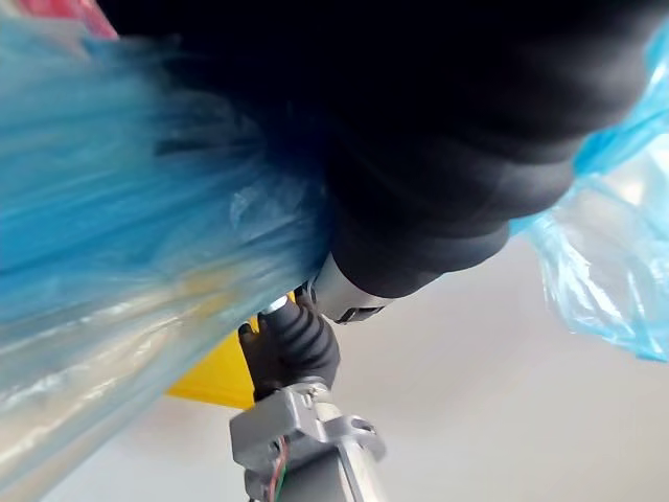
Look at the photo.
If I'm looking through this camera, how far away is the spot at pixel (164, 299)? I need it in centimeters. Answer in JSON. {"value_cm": 9.4}
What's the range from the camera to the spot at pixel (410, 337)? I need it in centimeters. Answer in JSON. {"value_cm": 39.3}
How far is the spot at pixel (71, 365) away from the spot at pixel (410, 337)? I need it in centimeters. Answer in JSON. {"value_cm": 35.2}
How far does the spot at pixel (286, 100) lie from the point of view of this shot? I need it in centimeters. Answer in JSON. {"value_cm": 8.1}
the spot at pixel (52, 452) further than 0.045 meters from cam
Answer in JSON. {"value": true}
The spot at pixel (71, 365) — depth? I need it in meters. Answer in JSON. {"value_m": 0.085}
